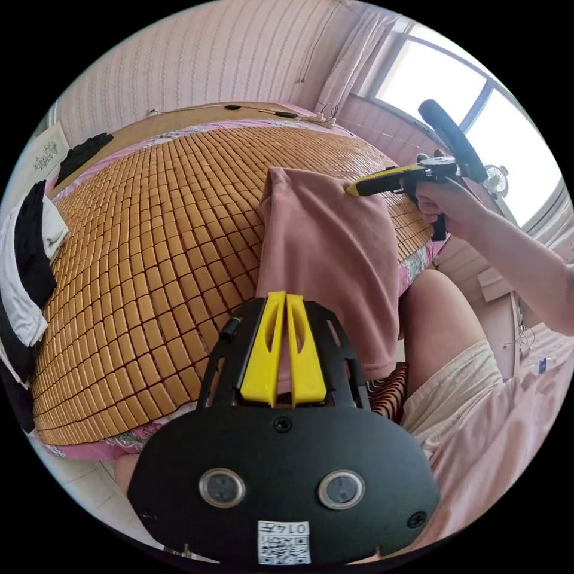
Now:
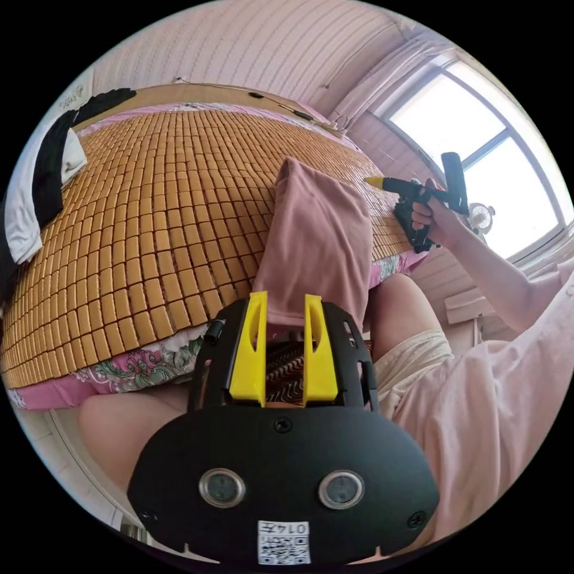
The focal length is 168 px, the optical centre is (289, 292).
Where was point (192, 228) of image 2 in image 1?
[174, 285]
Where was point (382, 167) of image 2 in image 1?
[383, 148]
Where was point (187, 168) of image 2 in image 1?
[162, 212]
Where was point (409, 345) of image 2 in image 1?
[449, 372]
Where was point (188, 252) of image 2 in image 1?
[173, 316]
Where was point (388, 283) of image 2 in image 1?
[418, 285]
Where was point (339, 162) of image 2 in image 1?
[336, 153]
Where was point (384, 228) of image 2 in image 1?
[403, 217]
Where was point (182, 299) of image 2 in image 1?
[177, 372]
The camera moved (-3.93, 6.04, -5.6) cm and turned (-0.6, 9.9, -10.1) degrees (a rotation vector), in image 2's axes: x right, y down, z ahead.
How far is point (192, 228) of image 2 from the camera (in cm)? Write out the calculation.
Same point in image 1: (174, 285)
Lens distortion: too large to triangulate
Estimated depth ≈ 23.5 cm
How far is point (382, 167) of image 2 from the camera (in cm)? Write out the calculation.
Same point in image 1: (383, 148)
Lens distortion: too large to triangulate
Estimated depth ≈ 130.8 cm
